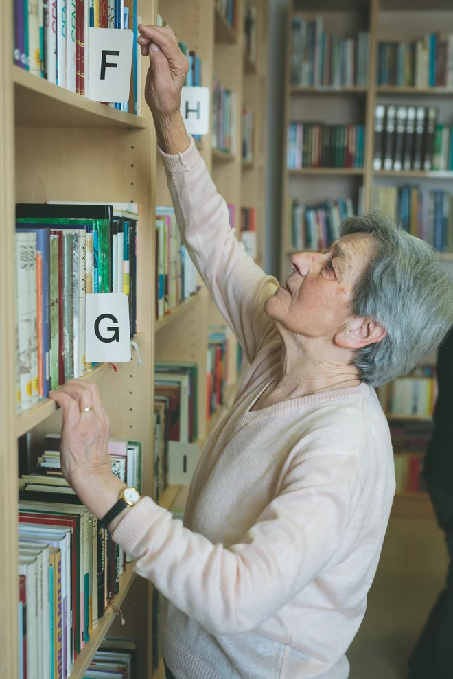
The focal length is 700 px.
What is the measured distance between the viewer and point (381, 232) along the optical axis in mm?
1295

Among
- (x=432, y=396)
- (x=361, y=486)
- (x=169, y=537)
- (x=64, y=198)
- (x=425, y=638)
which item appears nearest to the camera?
(x=169, y=537)

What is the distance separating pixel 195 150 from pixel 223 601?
2.96ft

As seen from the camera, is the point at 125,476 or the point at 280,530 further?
the point at 125,476

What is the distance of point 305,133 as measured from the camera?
3.88 metres

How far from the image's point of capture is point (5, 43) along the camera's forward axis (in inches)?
30.0

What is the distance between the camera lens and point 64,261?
1.03 metres

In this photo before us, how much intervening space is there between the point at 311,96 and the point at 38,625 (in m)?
3.64

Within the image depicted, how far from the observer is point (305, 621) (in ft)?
3.79

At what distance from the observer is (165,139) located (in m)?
1.36

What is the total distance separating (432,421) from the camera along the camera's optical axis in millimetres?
4031

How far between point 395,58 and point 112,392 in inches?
119

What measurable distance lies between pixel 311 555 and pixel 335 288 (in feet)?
1.69

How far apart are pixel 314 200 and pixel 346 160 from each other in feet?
1.16

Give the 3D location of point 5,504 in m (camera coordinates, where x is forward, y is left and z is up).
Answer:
(0.84, 0.27, -0.20)

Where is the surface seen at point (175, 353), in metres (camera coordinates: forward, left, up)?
(2.32, 0.17, -0.05)

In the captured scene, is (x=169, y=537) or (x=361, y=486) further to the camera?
(x=361, y=486)

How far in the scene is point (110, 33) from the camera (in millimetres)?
1118

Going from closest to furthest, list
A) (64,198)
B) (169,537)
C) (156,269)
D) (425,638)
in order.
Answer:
(169,537) → (64,198) → (156,269) → (425,638)

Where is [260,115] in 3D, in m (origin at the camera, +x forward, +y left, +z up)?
(3.68, -0.18, 1.17)

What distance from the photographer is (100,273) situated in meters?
1.18

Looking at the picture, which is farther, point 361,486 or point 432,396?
point 432,396

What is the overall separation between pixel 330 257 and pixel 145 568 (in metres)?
0.68
